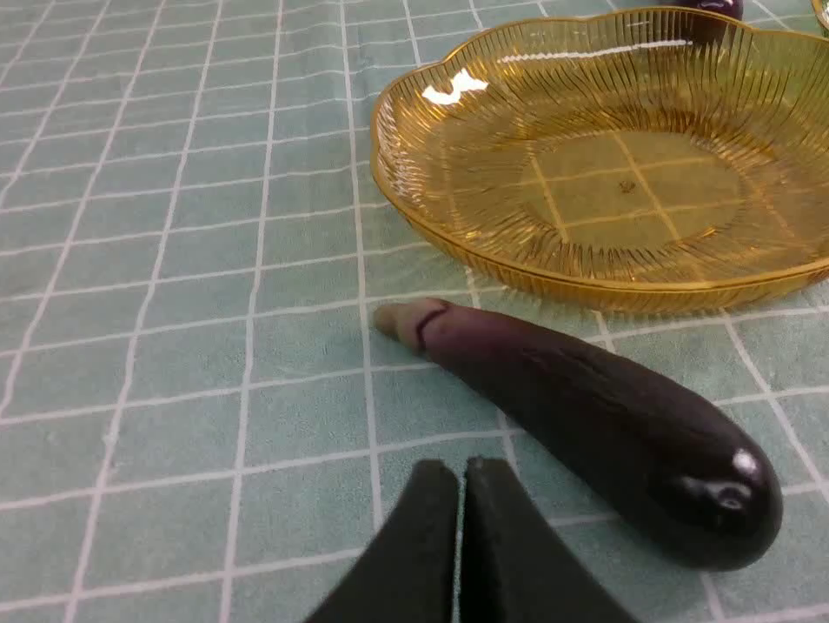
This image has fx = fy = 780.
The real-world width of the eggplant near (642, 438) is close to 4 centimetres.
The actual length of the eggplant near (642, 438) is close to 12 centimetres.
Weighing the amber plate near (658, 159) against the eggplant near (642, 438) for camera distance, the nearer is the eggplant.
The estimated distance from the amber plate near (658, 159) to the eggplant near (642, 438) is 22 centimetres.
